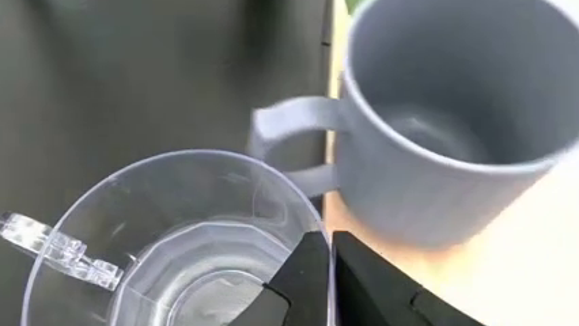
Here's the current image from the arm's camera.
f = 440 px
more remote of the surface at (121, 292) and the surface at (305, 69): The surface at (305, 69).
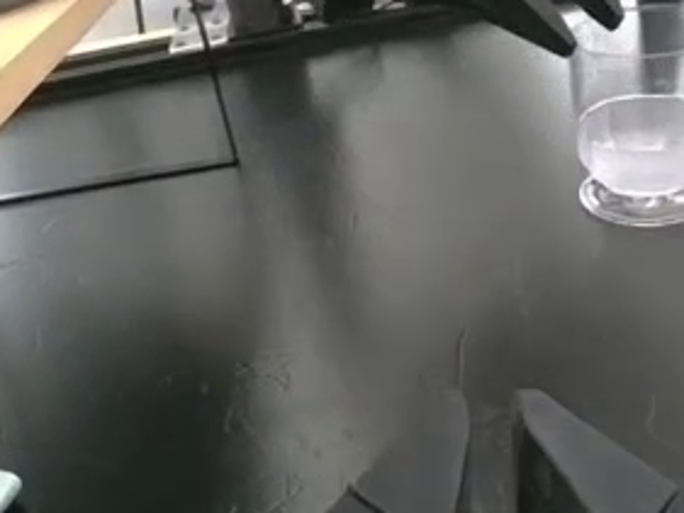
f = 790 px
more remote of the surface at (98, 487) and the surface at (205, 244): The surface at (205, 244).
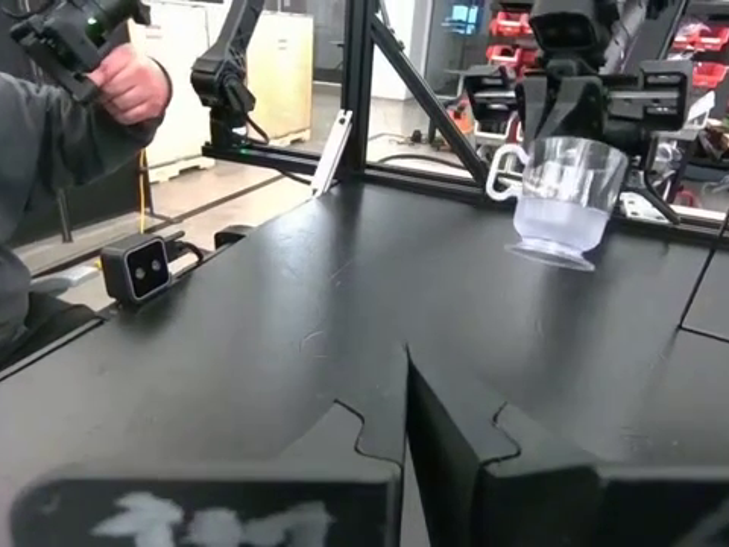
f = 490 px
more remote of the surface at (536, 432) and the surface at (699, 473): The surface at (536, 432).
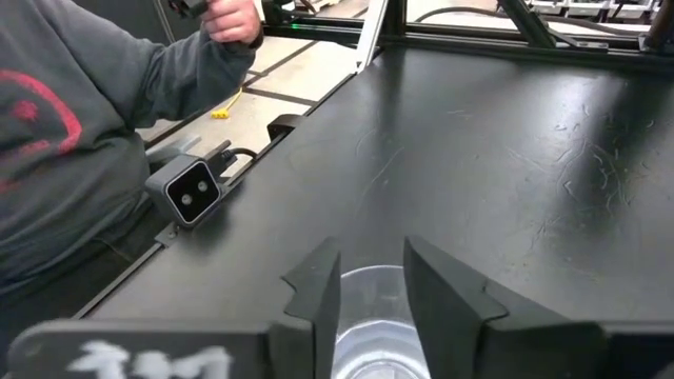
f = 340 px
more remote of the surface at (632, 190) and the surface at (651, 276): The surface at (632, 190).
